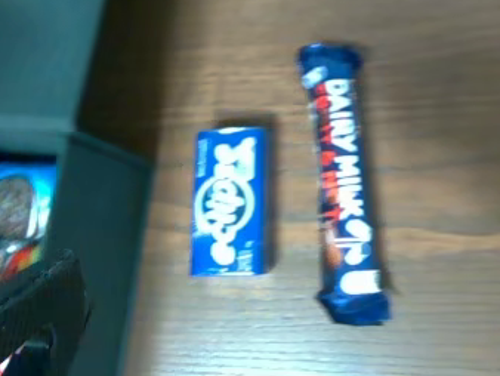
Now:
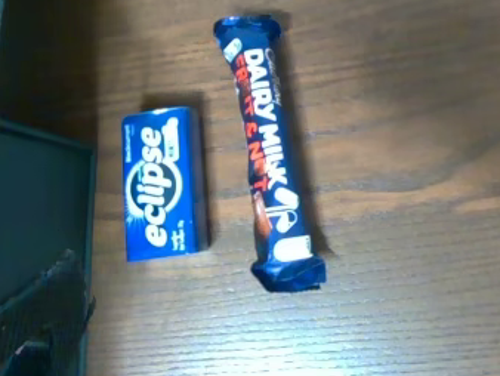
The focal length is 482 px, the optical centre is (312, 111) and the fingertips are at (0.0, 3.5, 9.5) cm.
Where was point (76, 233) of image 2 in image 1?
[130, 242]
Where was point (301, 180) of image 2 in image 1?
[372, 214]
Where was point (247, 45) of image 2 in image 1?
[332, 74]
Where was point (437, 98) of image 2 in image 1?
out of view
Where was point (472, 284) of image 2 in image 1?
out of view
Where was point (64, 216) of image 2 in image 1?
[121, 225]
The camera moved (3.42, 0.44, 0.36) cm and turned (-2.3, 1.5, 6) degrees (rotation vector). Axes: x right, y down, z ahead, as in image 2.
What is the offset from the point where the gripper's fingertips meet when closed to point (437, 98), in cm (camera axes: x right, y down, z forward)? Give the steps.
In image 1: out of view, so can't triangulate
Estimated depth: about 25.8 cm
Right of the camera = (x - centre x) * depth / focal length = (437 - 312) * 25.8 / 482 = 6.7 cm
Down from the camera = (y - centre y) * depth / focal length = (98 - 111) * 25.8 / 482 = -0.7 cm
From the fingertips = (right, down, depth) - fingertips = (6.7, -0.7, 25.8) - (0.0, 3.5, 9.5) = (6.7, -4.2, 16.3) cm
Would closing now pinch that exact spot? no
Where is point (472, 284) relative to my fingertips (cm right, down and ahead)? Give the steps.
In image 1: out of view, so can't triangulate
Estimated depth: about 23.4 cm
Right of the camera: about 7.9 cm
Down from the camera: about 8.5 cm
From the fingertips = (right, down, depth) - fingertips = (7.9, 8.5, 23.4) - (0.0, 3.5, 9.5) = (7.9, 5.0, 13.9) cm
Would closing now pinch that exact spot? no
